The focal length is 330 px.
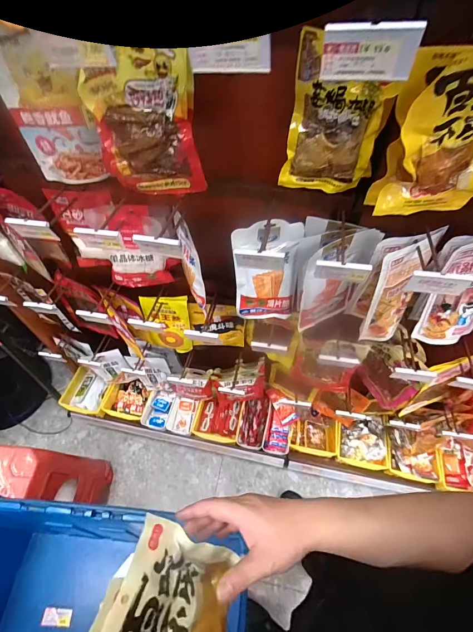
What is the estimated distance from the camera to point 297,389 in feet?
4.063

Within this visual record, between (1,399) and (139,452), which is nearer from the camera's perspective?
(139,452)

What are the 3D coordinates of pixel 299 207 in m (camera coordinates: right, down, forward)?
(0.129, -0.221, 0.665)

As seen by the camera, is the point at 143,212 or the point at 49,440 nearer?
the point at 143,212

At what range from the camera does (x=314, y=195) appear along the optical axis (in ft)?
2.102

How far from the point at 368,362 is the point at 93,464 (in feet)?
3.566

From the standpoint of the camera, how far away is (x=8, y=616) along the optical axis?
2.498ft

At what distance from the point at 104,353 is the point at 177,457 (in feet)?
1.897

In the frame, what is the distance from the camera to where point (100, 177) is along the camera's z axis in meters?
0.632

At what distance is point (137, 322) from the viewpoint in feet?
2.532

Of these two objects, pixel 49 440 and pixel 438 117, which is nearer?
pixel 438 117

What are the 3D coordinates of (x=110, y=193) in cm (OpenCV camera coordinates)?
(-26.8, -26.1, 69.3)

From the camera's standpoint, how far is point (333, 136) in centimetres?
49.0

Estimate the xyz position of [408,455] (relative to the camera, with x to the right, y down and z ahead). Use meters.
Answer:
(0.601, 0.485, 1.135)

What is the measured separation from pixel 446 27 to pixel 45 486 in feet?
4.502

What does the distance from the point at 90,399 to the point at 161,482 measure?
454 mm

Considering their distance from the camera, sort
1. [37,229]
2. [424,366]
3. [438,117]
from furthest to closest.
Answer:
[424,366], [37,229], [438,117]

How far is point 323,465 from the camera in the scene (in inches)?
49.15

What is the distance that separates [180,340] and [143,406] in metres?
0.486

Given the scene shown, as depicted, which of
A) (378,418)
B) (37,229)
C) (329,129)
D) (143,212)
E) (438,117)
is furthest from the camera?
(378,418)

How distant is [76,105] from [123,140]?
111 millimetres

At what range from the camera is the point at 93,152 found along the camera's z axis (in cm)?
59.4

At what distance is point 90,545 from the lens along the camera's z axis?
2.703ft
